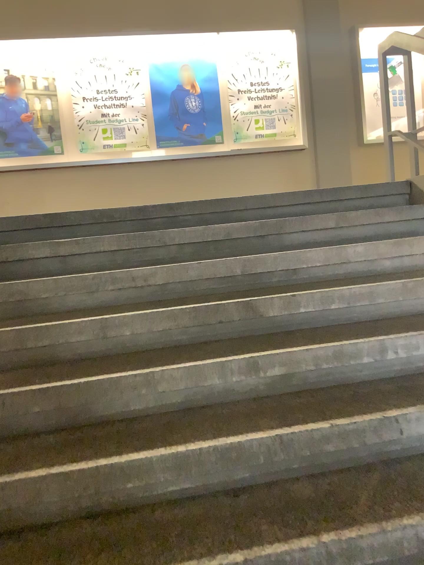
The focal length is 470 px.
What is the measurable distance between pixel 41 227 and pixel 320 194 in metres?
1.63

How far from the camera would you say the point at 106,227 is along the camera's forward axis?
2.65 meters

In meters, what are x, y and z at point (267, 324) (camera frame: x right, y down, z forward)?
(0.24, 0.20, 1.99)

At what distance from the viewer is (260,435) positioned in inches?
55.5

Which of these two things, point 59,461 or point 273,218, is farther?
point 273,218

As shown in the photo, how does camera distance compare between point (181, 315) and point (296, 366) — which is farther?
point (181, 315)

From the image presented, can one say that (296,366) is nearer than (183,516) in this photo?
No

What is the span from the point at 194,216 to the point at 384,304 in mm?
1184

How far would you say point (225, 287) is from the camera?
2203 mm

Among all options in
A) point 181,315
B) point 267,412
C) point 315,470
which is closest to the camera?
point 315,470

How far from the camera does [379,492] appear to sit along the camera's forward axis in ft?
4.34

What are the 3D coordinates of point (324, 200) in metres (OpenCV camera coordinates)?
(0.67, -0.45, 2.79)

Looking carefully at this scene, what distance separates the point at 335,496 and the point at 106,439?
701 mm

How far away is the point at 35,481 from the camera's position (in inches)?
51.4

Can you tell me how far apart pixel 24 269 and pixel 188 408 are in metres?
1.19

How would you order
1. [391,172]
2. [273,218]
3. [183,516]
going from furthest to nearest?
[391,172] > [273,218] > [183,516]

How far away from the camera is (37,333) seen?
1847 millimetres

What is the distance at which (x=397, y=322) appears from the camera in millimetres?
1955

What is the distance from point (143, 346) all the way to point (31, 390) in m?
0.48

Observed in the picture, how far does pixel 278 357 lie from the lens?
1.71 m

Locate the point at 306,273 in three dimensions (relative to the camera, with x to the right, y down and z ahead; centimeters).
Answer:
(46, -1, 226)

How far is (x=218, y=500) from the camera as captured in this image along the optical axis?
1.34 m

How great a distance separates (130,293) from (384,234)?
1.41m
